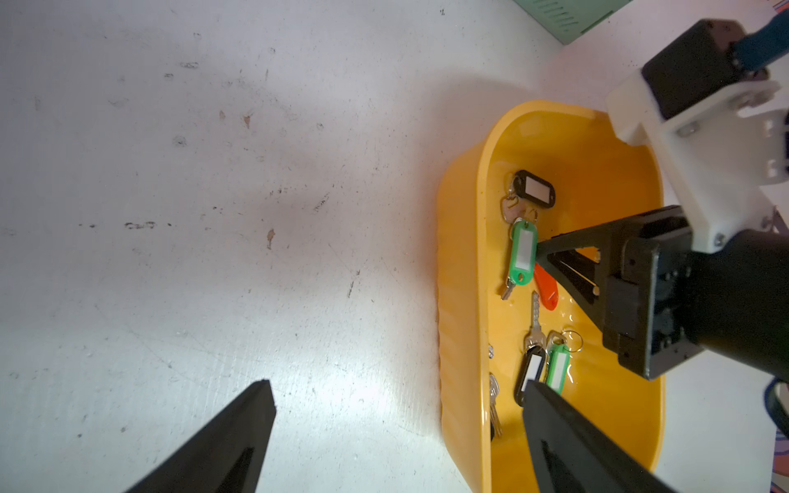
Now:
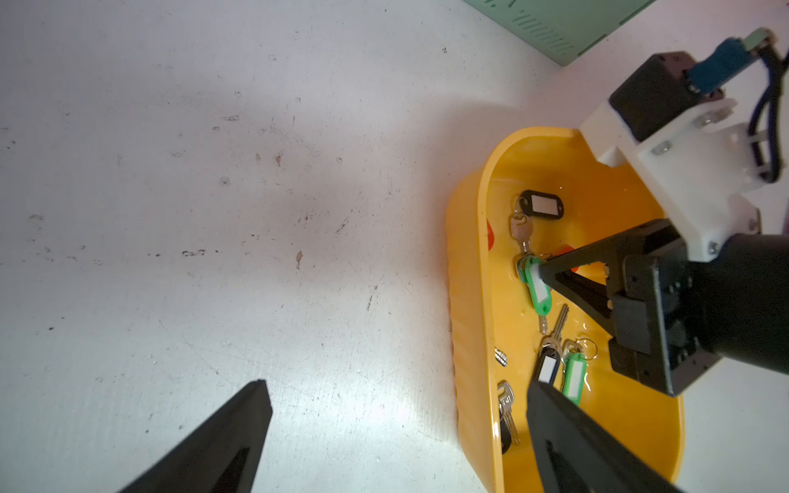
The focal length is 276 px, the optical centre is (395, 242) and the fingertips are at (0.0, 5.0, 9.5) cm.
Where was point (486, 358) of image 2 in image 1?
[478, 351]
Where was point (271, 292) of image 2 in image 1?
[237, 274]
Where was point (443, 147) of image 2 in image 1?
[437, 120]
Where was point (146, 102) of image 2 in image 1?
[75, 34]
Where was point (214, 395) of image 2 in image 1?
[166, 392]
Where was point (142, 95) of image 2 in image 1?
[69, 23]
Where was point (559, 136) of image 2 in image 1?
[566, 114]
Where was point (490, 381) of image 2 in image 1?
[482, 376]
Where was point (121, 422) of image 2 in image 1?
[45, 425]
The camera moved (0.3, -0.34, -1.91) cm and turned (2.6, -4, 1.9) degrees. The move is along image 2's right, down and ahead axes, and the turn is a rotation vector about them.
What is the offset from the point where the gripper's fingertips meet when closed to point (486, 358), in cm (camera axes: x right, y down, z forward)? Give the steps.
Same point in image 1: (478, 351)
Lens distortion: small
Without the rotation = (478, 351) rotated by (-2.6, 4, -1.9) degrees = (505, 365)
Shift in x = 505 - 486 = 19 px
Pixels from centre = 505 - 395 = 110 px
Depth = (focal length × move right - pixels from centre × move ahead) / shift = (276 × 0.3 - 110 × (-1.91)) / 19 = (82.8 - (-210.1)) / 19 = 292.9 / 19 = 15.4 cm
Right of the camera ≈ 5.1 cm
Down from the camera ≈ 6.1 cm
From the fingertips = (right, down, depth) - fingertips = (5.1, 6.1, 15.4) - (0.0, 5.0, 9.5) = (5.1, 1.1, 5.9) cm
Is that point where the fingertips would close? no
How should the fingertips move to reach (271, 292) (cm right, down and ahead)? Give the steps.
Same point in image 1: (237, 274)
Lens distortion: small
Without the rotation = (237, 274) rotated by (-2.6, 4, -1.9) degrees = (262, 290)
Shift in x = 262 - 271 = -9 px, too small to triangulate
Depth ≈ 17.8 cm
Right of the camera ≈ -8.0 cm
Down from the camera ≈ 3.0 cm
From the fingertips = (right, down, depth) - fingertips = (-8.0, 3.0, 17.8) - (0.0, 5.0, 9.5) = (-8.0, -2.0, 8.3) cm
Is that point where the fingertips would close? no
